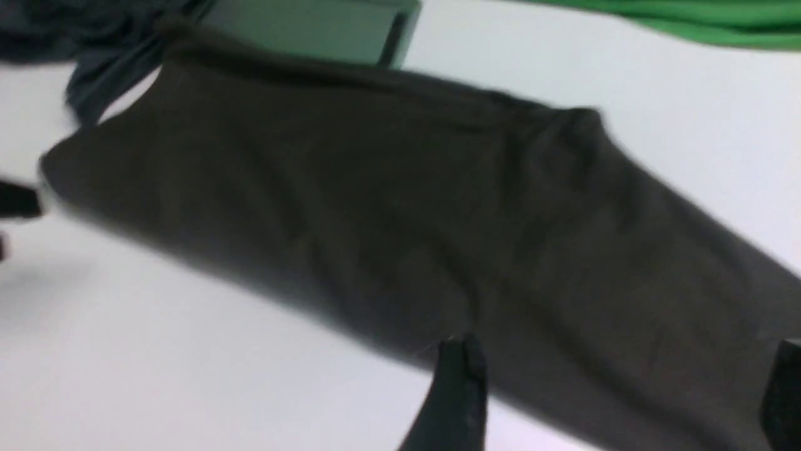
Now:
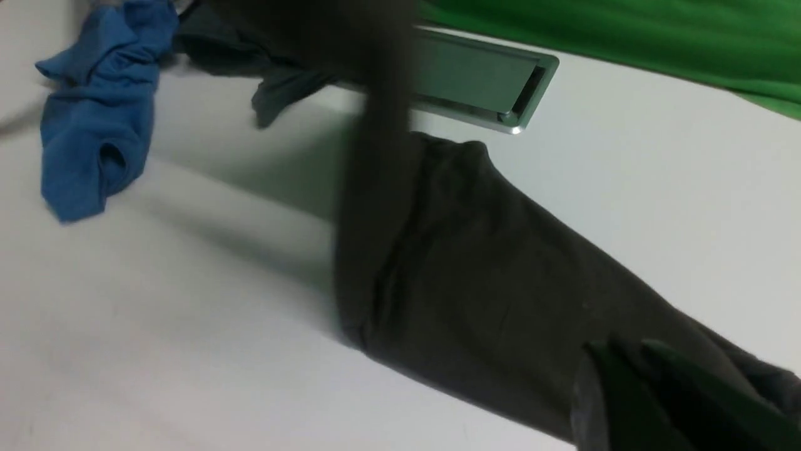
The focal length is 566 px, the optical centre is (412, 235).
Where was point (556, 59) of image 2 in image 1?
[417, 2]
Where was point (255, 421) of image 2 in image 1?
out of view
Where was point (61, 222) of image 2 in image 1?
out of view
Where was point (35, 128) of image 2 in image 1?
out of view
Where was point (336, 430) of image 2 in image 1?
out of view
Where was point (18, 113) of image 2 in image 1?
out of view
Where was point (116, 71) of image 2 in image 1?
out of view
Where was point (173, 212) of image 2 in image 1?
out of view
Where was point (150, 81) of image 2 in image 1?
out of view
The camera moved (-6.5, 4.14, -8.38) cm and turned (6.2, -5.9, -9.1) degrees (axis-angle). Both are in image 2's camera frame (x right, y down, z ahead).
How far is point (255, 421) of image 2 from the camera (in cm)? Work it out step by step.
Same point in image 1: out of view, so can't triangulate
Depth ≈ 47.6 cm
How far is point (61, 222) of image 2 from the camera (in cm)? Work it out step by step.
Same point in image 1: out of view, so can't triangulate
Depth ≈ 63.2 cm
